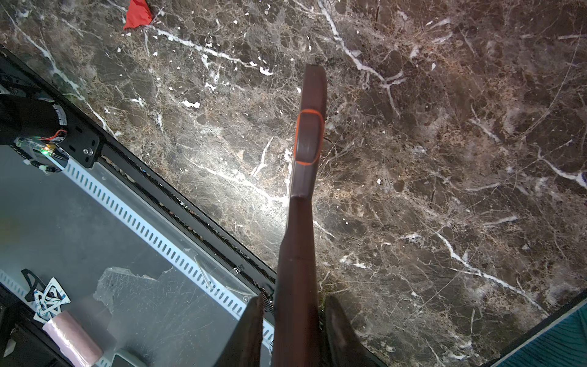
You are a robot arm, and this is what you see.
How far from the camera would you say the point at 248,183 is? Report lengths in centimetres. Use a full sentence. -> From the viewpoint of this photo, the point at 248,183 is 35.2cm away.
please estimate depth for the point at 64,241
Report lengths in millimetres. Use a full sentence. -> The point at 64,241 appears at a camera distance of 447mm.
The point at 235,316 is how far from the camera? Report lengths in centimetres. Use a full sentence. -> The point at 235,316 lies at roughly 40.4cm from the camera.
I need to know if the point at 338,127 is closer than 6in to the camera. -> no
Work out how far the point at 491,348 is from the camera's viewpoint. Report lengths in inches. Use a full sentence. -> Looking through the camera, the point at 491,348 is about 13.0in away.
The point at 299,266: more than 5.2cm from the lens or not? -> yes
